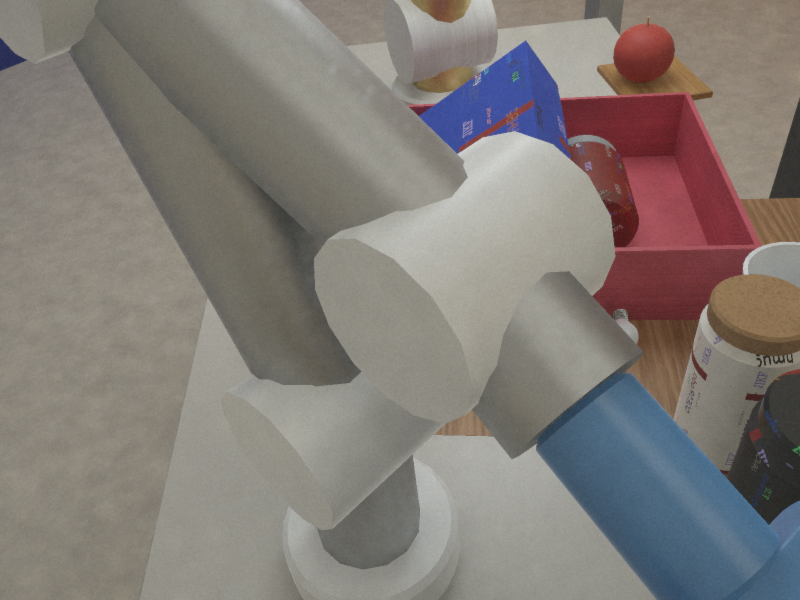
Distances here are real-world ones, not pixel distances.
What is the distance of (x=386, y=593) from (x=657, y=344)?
1.004 ft

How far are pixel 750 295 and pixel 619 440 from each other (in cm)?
23.0

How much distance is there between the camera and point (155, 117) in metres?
0.280

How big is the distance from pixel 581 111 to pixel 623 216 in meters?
0.185

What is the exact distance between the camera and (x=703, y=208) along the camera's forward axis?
0.673 metres

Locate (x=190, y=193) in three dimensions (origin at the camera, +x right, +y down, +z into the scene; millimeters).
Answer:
(-86, -44, 293)

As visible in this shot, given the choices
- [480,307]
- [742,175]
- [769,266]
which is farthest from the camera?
[742,175]

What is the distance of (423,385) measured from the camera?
274 mm

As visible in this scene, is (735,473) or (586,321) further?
(735,473)

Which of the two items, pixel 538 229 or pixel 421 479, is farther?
pixel 421 479

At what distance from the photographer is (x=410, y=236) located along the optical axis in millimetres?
248

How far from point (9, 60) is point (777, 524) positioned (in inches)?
153.32

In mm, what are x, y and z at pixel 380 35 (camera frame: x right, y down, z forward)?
(-90, -1215, 3268)

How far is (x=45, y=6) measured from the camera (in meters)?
0.246

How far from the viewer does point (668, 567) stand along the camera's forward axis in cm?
23.6

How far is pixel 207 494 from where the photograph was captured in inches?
20.16

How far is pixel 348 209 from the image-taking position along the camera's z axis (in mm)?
262
